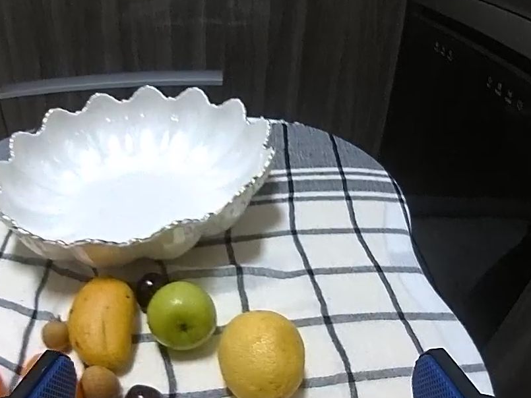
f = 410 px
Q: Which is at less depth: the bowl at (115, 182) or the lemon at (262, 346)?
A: lemon
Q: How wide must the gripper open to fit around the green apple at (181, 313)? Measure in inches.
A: 2
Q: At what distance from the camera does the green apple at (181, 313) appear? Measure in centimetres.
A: 26
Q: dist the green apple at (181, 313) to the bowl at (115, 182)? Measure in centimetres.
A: 23
